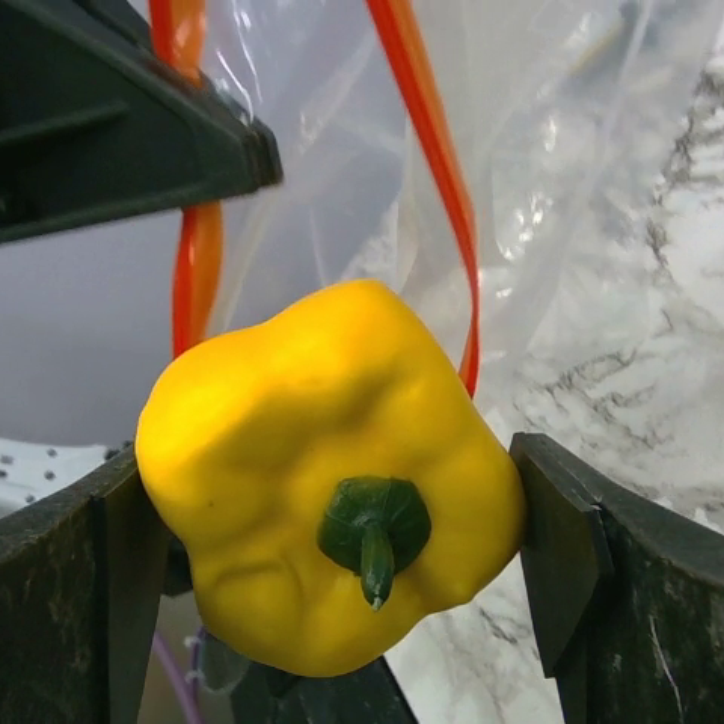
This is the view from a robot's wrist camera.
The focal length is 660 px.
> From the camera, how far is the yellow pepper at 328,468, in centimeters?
Approximately 11.3 cm
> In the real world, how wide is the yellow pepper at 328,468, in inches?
Approximately 2.2 in
